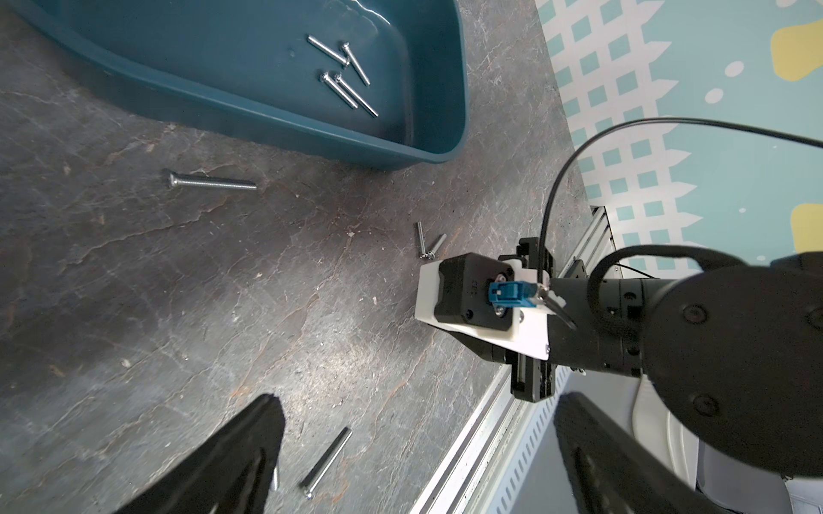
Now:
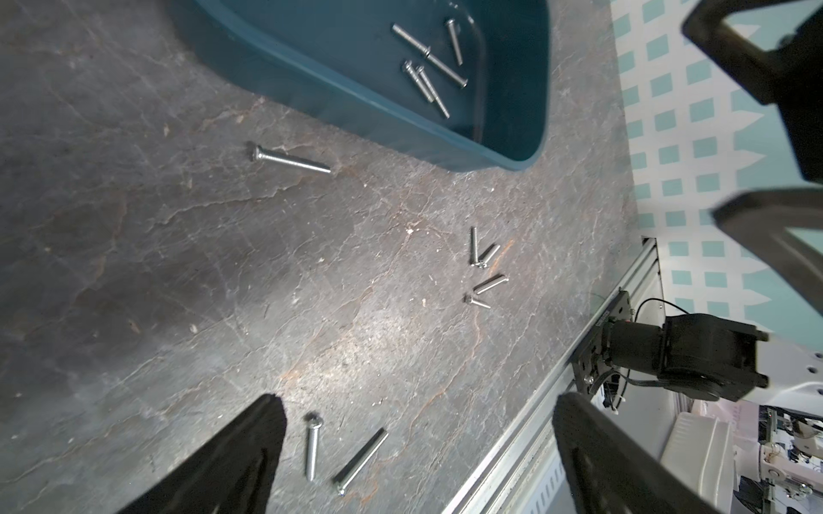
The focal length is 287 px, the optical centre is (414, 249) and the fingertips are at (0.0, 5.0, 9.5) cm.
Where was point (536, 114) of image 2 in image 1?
[457, 109]
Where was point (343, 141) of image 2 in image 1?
[268, 156]
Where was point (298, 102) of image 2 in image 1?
[208, 125]
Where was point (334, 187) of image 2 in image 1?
[264, 202]
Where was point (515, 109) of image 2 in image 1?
[438, 106]
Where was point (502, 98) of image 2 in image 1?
[426, 96]
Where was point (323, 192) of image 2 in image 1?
[252, 209]
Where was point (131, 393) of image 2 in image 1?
[63, 438]
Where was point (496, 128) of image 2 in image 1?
[424, 124]
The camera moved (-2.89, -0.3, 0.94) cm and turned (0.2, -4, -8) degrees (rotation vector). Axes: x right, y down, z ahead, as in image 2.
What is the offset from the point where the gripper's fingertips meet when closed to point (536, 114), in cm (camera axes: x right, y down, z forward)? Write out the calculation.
Same point in image 1: (457, 109)
Lens distortion: small
Corrected for the turn = (457, 109) rotated by (-0.2, 4, 8) degrees = (497, 117)
Shift in x = 497 - 536 = -39 px
Pixels from centre = 497 - 414 = 83 px
Depth = (focal length * move right - pixels from centre * move ahead) / shift = (287 * (-2.89) - 83 * 0.94) / (-39) = (-829.43 - 78.02) / (-39) = -907.45 / (-39) = 23.3 cm
Right of the camera ≈ 9.9 cm
Down from the camera ≈ -10.3 cm
From the fingertips = (right, down, depth) - fingertips = (9.9, -10.3, 23.3) - (0.0, 5.0, 9.5) = (9.9, -15.3, 13.8) cm
Between the fingers? no
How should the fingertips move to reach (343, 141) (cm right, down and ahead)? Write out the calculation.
Same point in image 1: (268, 156)
Lens distortion: small
Corrected for the turn = (268, 156) rotated by (-0.2, 4, 8) degrees = (306, 142)
Shift in x = 306 - 343 = -37 px
Pixels from centre = 306 - 414 = -108 px
Depth = (focal length * move right - pixels from centre * move ahead) / shift = (287 * (-2.89) - (-108) * 0.94) / (-37) = (-829.43 - (-101.52)) / (-37) = -727.91 / (-37) = 19.7 cm
Right of the camera ≈ -4.8 cm
Down from the camera ≈ -6.9 cm
From the fingertips = (right, down, depth) - fingertips = (-4.8, -6.9, 19.7) - (0.0, 5.0, 9.5) = (-4.8, -11.9, 10.2) cm
Between the fingers? no
